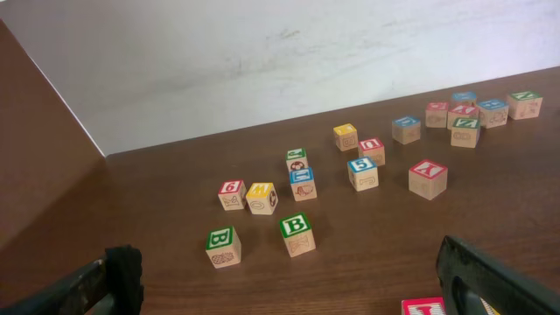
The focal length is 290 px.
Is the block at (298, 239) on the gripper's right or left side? Right.
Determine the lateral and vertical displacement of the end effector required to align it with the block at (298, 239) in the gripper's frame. 1.9 cm right and 13.4 cm down.
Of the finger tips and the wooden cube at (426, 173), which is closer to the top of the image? The wooden cube at (426, 173).
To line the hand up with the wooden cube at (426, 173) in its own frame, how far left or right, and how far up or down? 16.7 cm right and 8.5 cm down.
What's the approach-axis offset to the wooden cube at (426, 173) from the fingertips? Around 21.2 cm.
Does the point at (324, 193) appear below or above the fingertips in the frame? Above.
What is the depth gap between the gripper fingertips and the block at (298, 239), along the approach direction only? Around 15.8 cm.
